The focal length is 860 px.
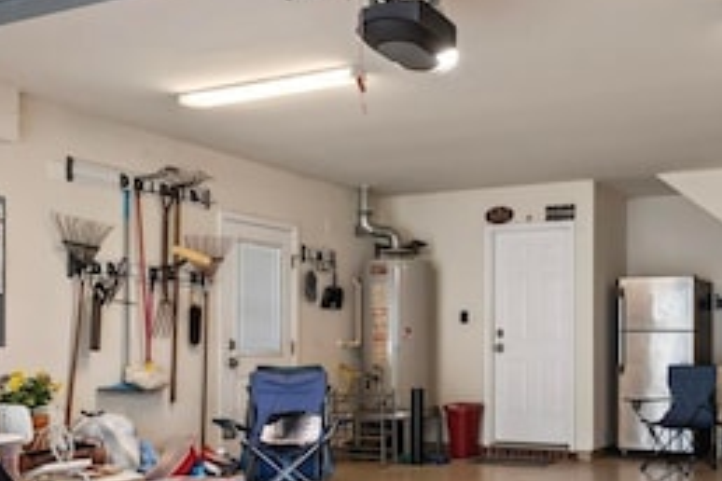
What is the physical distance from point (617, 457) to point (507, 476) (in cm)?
148

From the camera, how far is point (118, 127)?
20.3ft

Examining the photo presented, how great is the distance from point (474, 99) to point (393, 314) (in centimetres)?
311

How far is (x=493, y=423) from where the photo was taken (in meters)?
7.86

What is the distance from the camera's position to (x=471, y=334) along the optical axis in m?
8.13

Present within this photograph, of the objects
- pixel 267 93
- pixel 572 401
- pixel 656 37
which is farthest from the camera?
pixel 572 401

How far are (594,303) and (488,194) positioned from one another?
1.49 metres

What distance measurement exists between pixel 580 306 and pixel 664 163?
1.50 meters

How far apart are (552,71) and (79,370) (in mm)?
3459

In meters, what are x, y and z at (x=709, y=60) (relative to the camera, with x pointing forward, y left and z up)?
(4.30, -1.78, 0.92)

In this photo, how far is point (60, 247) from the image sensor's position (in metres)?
5.73

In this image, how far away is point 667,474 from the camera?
6.44m

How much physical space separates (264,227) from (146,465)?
8.09 feet

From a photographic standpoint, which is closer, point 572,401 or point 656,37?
point 656,37

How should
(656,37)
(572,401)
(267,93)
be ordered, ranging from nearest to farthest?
(656,37) → (267,93) → (572,401)

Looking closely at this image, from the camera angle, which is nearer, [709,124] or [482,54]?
[482,54]

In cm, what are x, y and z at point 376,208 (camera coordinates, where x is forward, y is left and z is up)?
(870, -20, 29)

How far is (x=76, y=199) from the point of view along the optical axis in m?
5.88

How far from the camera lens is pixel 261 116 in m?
5.90

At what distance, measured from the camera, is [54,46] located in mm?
4672

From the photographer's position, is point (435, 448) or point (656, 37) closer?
point (656, 37)

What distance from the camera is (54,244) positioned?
18.7 ft

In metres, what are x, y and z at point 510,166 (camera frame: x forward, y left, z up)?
(7.15, -1.26, 0.60)
